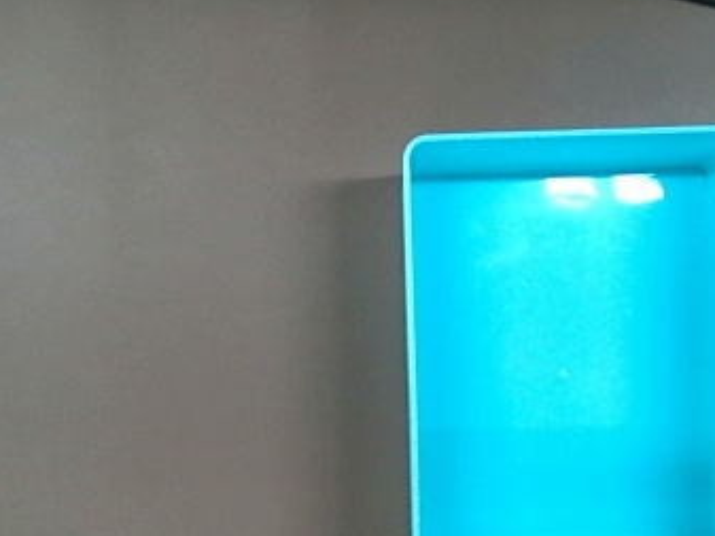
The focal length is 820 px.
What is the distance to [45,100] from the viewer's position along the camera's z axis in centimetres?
58.8

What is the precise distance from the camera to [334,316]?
1.953 ft

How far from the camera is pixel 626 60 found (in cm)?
61.0

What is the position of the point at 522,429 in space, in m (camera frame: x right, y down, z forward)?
(0.119, 0.118, 0.600)

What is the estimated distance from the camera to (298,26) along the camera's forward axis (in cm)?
59.8

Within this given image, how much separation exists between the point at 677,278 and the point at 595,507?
17.7 cm

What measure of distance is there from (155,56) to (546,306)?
0.335 meters

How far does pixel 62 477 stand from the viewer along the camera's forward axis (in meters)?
0.583

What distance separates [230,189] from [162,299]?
0.094 m

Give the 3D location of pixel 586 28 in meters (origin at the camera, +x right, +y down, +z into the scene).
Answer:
(0.164, -0.172, 0.609)

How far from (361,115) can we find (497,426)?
9.69 inches

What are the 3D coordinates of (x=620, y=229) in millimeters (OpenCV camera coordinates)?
(189, -27, 607)

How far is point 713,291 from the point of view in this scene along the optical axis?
0.602m

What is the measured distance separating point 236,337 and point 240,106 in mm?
167

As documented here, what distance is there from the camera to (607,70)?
609 millimetres

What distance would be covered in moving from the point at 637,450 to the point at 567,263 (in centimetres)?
14.5

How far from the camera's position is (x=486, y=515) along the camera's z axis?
597 mm

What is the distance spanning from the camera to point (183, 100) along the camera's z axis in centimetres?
59.3
